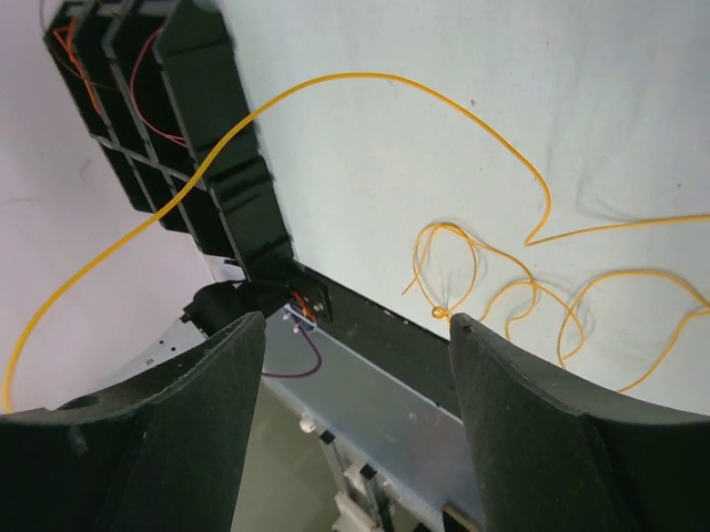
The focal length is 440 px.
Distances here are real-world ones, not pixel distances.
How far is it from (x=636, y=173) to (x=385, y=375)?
42.6cm

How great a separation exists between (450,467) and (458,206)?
429 mm

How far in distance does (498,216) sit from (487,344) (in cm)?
22.5

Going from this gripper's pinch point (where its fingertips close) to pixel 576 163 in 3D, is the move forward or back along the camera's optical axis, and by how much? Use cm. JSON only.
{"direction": "forward", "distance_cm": 10.5}

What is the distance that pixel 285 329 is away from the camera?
2.557ft

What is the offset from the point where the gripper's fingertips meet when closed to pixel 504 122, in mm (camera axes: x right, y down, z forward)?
(92, -109, 122)

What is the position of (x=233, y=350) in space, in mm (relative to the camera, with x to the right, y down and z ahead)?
(-33, 21, 112)

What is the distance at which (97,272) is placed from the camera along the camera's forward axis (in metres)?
0.754

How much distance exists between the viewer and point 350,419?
2.656ft

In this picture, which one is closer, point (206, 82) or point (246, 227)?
point (206, 82)

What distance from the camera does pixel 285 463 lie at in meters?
2.046

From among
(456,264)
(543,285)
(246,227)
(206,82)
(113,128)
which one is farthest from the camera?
(113,128)

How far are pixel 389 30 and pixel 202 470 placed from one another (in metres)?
0.292

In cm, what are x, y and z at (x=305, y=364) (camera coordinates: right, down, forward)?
(-10.1, 17.8, 80.9)

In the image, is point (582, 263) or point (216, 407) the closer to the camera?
point (216, 407)

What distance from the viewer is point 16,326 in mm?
692

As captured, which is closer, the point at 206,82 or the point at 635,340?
the point at 635,340

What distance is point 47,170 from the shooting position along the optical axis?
0.649 metres

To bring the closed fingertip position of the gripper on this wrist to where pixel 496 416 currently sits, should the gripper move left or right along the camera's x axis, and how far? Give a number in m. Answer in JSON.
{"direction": "right", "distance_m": 0.032}

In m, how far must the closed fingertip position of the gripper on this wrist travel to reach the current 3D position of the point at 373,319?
0.385

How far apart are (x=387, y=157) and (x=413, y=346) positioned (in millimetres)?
230

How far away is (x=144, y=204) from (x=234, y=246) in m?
0.350

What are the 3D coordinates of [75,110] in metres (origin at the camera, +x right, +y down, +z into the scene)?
(-0.429, -0.240, 0.648)

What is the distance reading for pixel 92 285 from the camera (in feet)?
2.487

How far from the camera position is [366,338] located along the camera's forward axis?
569 millimetres

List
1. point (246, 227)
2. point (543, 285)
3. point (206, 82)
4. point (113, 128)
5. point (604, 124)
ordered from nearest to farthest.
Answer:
point (604, 124)
point (543, 285)
point (206, 82)
point (246, 227)
point (113, 128)

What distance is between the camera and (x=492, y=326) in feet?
1.272
